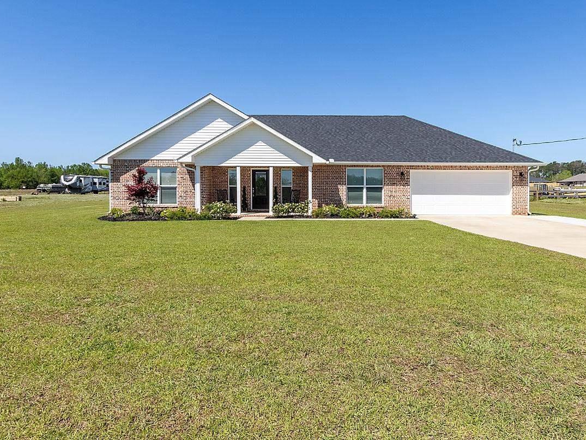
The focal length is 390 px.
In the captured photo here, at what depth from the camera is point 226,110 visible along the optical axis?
19587 millimetres

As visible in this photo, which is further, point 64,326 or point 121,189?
point 121,189

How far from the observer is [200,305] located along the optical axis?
4836mm

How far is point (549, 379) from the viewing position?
111 inches

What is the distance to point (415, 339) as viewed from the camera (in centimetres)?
366

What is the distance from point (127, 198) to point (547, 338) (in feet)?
60.3

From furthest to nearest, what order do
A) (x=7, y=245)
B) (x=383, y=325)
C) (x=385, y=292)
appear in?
(x=7, y=245)
(x=385, y=292)
(x=383, y=325)

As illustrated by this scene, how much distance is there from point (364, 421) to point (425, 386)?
643mm

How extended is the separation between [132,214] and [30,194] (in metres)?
38.0

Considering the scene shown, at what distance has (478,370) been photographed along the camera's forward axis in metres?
2.99

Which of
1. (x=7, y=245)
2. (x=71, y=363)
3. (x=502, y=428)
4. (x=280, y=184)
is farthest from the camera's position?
(x=280, y=184)

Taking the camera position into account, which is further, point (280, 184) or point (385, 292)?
point (280, 184)

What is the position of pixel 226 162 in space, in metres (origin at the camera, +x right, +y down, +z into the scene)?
(-2.81, -2.47, 17.43)

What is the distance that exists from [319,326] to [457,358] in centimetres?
137

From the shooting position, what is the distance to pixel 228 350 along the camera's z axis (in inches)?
139

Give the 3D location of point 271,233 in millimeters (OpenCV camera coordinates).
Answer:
(-582, 402, 11596)

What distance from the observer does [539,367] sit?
118 inches

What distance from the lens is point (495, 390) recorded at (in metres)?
2.71

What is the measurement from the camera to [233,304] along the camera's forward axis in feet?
15.9

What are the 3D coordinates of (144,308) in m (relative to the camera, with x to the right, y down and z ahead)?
(-1.71, 1.03, 4.79)

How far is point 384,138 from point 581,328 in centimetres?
1813

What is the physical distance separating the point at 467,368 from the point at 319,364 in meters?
1.19

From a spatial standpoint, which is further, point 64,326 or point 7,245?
point 7,245
